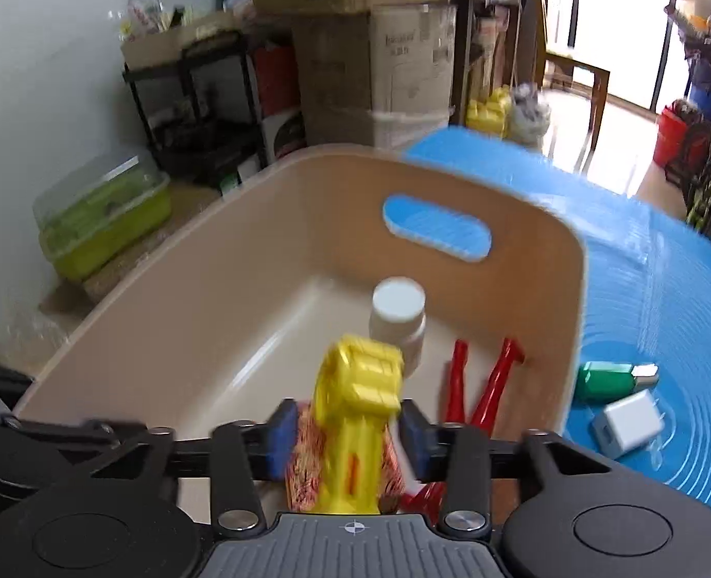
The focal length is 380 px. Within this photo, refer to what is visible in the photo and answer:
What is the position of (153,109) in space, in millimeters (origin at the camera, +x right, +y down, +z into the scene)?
(-582, -534, 915)

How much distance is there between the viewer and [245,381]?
261 mm

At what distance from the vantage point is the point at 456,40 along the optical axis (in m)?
0.948

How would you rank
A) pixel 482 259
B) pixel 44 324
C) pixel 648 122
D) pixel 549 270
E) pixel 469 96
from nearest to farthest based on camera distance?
1. pixel 549 270
2. pixel 482 259
3. pixel 44 324
4. pixel 469 96
5. pixel 648 122

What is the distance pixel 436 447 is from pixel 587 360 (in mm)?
235

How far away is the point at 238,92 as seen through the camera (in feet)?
2.881

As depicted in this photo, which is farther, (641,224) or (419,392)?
(641,224)

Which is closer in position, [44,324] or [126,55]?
[44,324]

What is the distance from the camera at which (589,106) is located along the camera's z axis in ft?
5.413

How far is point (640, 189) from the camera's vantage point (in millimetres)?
1317

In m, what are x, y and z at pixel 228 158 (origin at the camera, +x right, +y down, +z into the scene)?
(-0.326, -0.341, 0.916)

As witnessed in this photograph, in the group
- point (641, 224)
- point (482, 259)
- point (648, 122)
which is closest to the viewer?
point (482, 259)

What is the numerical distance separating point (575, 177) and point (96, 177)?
0.922 meters

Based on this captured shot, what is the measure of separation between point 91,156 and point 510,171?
104.2cm

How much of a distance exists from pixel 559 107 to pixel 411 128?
4.543ft

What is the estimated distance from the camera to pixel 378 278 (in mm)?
304

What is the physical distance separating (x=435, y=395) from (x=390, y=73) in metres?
0.781

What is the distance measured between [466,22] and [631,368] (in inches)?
42.17

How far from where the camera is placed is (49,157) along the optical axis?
29.07 inches

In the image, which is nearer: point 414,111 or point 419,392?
point 419,392

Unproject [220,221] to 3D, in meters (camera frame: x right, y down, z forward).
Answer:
(-0.079, -0.041, 0.215)

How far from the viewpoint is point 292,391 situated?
25.7 centimetres

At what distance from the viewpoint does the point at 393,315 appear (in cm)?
22.5
